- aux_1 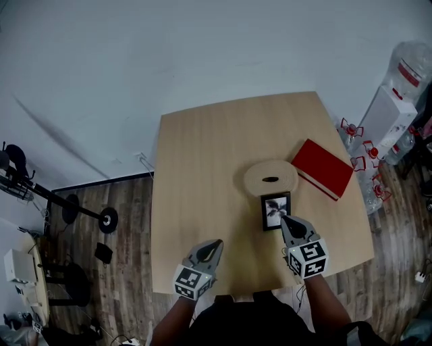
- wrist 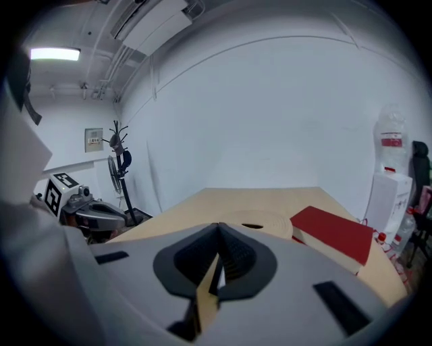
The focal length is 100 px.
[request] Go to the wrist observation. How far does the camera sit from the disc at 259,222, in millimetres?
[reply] The disc at 259,222 appears at a camera distance of 280 millimeters.
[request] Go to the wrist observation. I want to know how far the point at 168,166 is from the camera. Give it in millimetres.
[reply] The point at 168,166 sits 1270 millimeters from the camera.
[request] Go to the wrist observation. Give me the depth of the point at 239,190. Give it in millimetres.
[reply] The estimated depth of the point at 239,190 from the camera is 817 millimeters.
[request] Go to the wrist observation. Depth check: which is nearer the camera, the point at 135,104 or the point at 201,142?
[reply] When the point at 135,104 and the point at 201,142 are compared by distance to the camera, the closer is the point at 201,142.
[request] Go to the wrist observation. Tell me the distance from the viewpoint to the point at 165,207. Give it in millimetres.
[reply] In camera coordinates, the point at 165,207 has a depth of 1527 millimeters.
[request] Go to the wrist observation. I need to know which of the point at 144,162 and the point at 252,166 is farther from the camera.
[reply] Of the point at 144,162 and the point at 252,166, the one with the larger depth is the point at 144,162.
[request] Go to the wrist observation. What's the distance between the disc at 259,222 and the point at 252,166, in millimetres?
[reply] Going straight from the disc at 259,222 to the point at 252,166 covers 579 millimeters.
